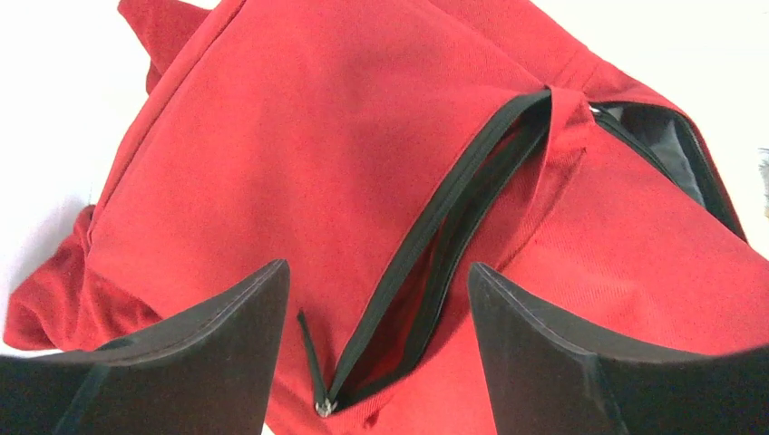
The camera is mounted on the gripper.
<question>Test item: indicate whether the black zipper pull strap at x=324, y=407 is located left or right of the gripper.</question>
<answer>left</answer>
<question>Along the approach direction, how far must the gripper still advance to reach the bag at x=388, y=142 in cm? Leave out the unit.</question>
<answer>6.7</answer>
<question>Measure the sideways offset of the bag at x=388, y=142 from the jaws. I need it in cm. Leave out the unit. Positive means right.</question>
<answer>0.3</answer>
